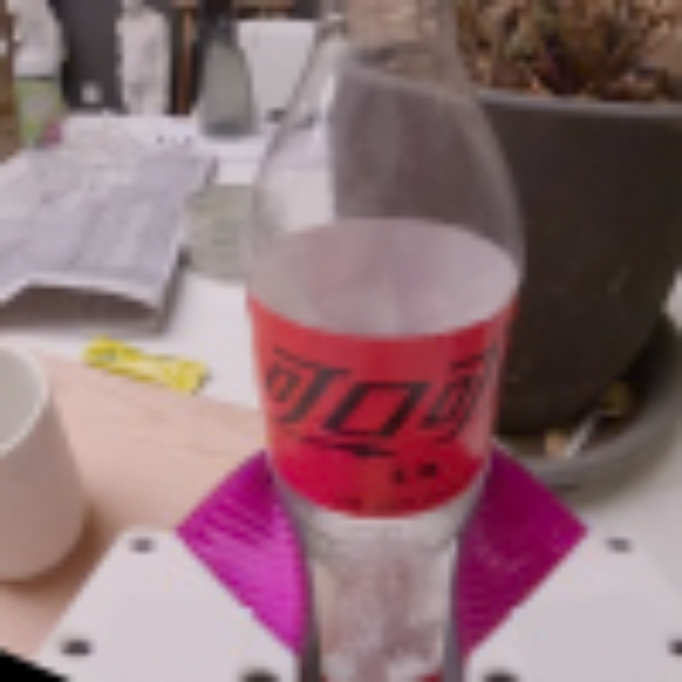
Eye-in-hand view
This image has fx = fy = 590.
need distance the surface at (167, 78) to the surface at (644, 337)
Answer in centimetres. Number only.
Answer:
225.6
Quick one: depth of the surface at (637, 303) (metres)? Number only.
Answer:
0.269
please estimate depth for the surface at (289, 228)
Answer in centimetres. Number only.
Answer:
9.0
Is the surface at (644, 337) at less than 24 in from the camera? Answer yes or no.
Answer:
yes
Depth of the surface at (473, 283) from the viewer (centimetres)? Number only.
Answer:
9.0
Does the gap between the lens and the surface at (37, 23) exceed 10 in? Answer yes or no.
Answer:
yes
